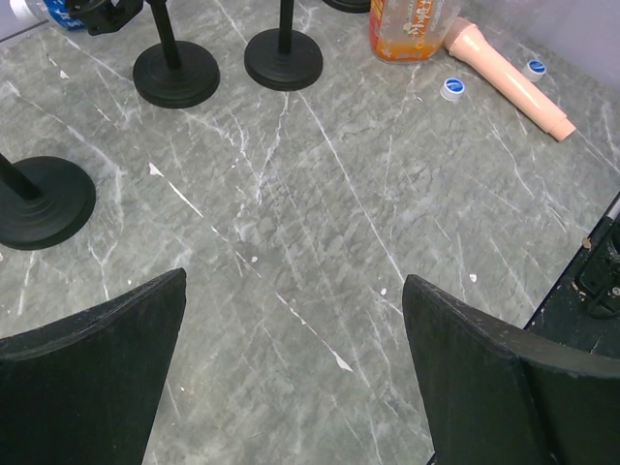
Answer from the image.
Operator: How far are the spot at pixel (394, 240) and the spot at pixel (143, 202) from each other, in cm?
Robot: 28.6 cm
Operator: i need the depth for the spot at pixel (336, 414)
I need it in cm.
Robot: 35.2 cm
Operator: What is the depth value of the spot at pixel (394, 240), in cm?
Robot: 43.3 cm
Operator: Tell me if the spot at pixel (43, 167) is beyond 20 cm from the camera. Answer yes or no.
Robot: yes
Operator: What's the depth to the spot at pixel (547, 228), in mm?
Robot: 462 mm
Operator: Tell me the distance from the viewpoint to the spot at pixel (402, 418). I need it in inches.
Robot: 14.0 in
